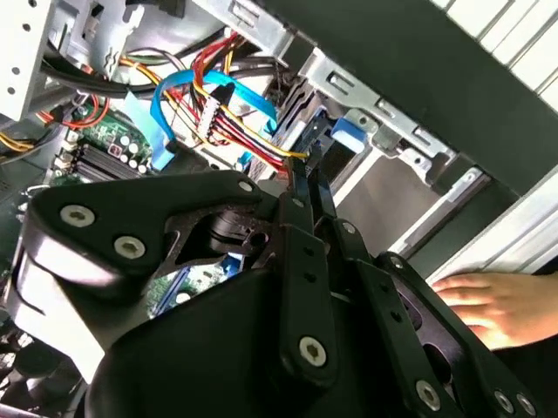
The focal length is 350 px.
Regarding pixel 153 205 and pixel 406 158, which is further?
pixel 406 158

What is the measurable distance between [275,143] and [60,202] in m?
0.156

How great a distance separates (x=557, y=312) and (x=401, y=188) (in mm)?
304

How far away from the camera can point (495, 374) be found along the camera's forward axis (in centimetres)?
8.8

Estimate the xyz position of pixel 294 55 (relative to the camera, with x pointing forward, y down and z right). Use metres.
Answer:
(0.139, -0.062, 0.007)

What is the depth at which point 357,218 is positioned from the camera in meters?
0.289

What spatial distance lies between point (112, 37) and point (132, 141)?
10.0cm

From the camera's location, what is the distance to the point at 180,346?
0.063m

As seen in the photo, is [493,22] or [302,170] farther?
[493,22]

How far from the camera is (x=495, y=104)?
14.4cm

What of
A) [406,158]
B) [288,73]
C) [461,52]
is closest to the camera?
[461,52]

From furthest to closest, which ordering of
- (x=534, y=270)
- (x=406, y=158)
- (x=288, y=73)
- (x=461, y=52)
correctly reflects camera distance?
(x=534, y=270), (x=288, y=73), (x=406, y=158), (x=461, y=52)

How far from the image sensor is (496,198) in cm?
16.5

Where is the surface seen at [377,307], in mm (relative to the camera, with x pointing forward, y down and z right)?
(86, 25, 25)

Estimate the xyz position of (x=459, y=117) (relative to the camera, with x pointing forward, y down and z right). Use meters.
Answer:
(0.147, -0.039, 0.078)

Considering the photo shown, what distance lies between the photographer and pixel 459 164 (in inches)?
6.36

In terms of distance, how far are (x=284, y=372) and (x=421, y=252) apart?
143mm

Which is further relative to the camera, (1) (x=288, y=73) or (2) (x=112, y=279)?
(1) (x=288, y=73)

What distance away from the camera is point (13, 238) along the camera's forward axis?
0.351m

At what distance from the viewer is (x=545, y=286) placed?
0.405 meters

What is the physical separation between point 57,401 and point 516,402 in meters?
0.375

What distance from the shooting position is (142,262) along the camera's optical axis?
0.069m

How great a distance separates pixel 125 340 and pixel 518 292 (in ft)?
1.522
